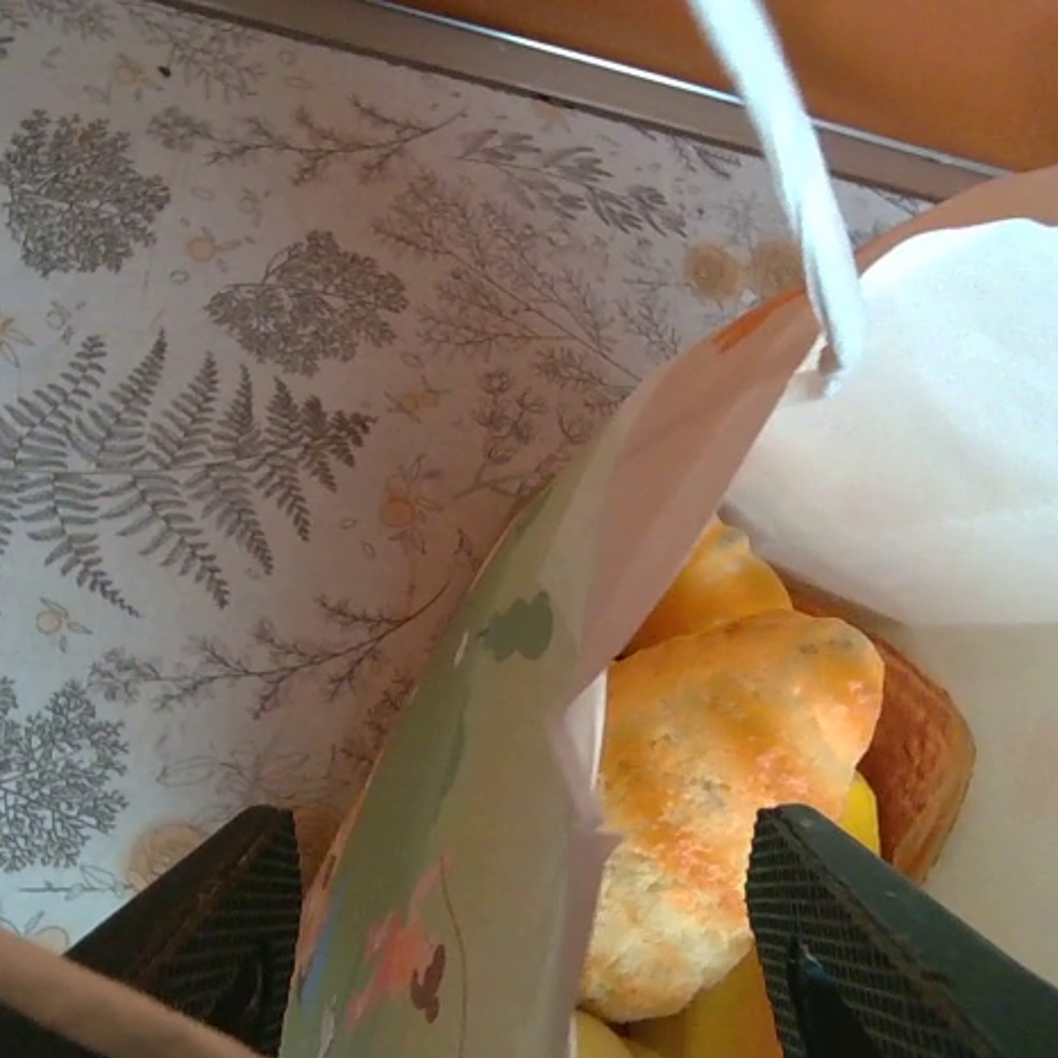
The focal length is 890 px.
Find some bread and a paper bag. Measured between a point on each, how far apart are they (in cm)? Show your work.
Bread: at (741, 716), depth ~ 15.8 cm
Paper bag: at (1013, 486), depth ~ 17.1 cm
Difference across the image ~ 7.0 cm
Depth difference = 17.1 - 15.8 = 1.3 cm
Straight-line distance = sqrt(difference across the image**2 + depth difference**2) = sqrt(7.0**2 + 1.3**2) = 7.1 cm
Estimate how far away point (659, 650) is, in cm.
17.9
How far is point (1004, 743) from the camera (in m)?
0.234
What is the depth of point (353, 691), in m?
0.322
